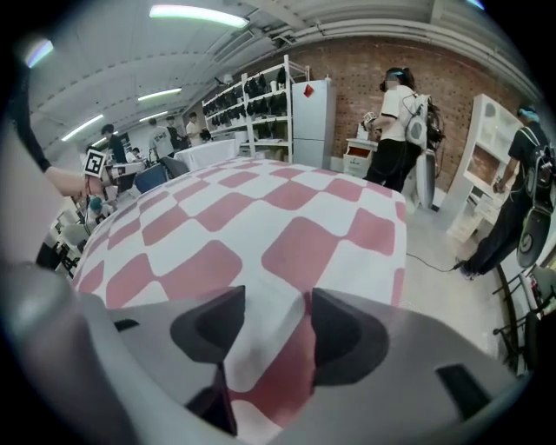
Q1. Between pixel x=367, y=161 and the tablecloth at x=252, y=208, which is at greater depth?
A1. Pixel x=367, y=161.

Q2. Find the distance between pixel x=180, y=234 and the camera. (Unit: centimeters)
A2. About 13.1 centimetres.

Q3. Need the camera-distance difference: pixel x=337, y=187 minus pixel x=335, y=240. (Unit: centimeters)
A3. About 11.8 centimetres.

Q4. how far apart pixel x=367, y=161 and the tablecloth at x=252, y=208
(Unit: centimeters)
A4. About 179.9 centimetres.

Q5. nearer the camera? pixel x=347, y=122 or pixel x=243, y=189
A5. Pixel x=243, y=189.

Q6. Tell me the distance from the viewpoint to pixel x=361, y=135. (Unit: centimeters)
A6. About 161.9 centimetres.

